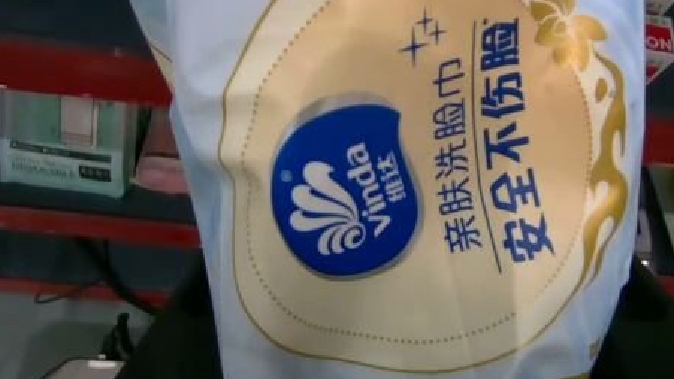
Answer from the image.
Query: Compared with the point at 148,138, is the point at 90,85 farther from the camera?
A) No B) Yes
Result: A
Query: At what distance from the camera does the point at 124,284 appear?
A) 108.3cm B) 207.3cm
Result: A
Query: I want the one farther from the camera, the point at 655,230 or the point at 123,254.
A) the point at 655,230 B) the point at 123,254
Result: B
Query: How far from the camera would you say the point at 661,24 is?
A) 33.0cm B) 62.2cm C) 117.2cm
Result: A
